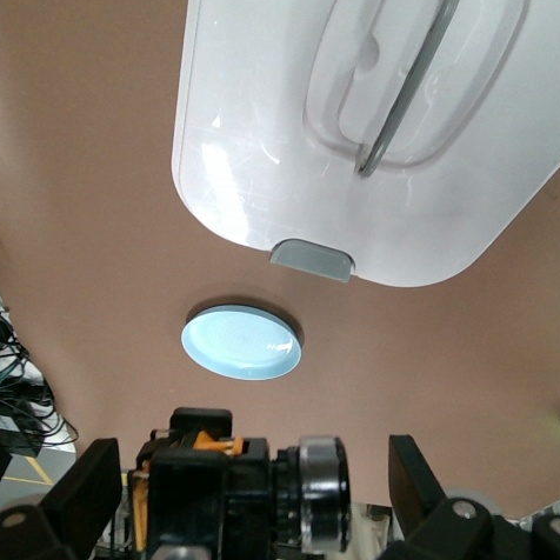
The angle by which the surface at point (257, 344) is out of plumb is 88°.
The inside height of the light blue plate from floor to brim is 11 millimetres.
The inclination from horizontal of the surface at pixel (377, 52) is 11°.
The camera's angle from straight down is 48°.
